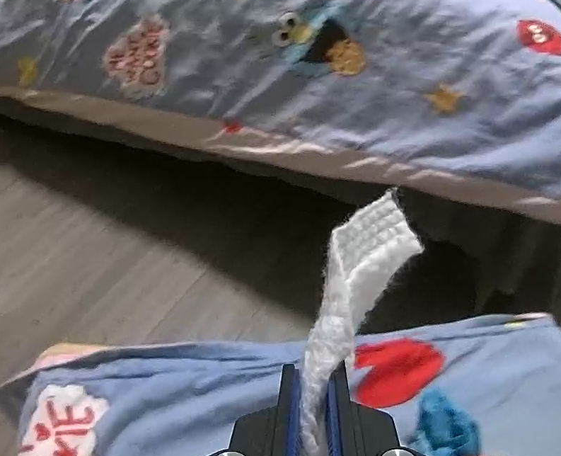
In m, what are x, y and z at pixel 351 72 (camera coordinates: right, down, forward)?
(0.097, -0.220, 0.580)

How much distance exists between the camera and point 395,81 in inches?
21.84

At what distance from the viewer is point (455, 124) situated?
51.4cm

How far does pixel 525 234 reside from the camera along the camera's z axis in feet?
1.803

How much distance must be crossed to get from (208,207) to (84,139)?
469 mm

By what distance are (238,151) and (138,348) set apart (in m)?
0.413

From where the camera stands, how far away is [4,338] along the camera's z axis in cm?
57.8

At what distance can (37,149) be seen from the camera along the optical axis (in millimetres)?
1027

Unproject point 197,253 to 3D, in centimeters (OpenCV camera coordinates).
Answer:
(-15.2, 4.4, 78.1)

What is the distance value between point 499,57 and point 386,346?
0.403 metres

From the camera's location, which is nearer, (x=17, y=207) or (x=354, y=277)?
(x=354, y=277)

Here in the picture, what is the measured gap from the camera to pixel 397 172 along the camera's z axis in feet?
1.788

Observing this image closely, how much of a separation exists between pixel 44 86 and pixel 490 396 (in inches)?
38.87

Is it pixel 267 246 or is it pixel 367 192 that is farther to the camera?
pixel 267 246

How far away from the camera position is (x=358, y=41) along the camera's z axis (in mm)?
571

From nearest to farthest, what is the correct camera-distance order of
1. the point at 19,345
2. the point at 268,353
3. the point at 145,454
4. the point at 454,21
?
the point at 145,454 → the point at 268,353 → the point at 454,21 → the point at 19,345

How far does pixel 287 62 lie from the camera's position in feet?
2.022

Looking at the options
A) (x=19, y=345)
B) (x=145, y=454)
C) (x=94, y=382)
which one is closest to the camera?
(x=145, y=454)

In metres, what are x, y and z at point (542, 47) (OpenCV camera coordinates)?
(0.336, -0.248, 0.464)

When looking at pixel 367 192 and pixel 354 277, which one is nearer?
pixel 354 277

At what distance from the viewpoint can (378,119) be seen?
0.569 m

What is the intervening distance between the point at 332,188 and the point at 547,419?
477 millimetres

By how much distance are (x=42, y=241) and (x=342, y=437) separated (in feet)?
2.745
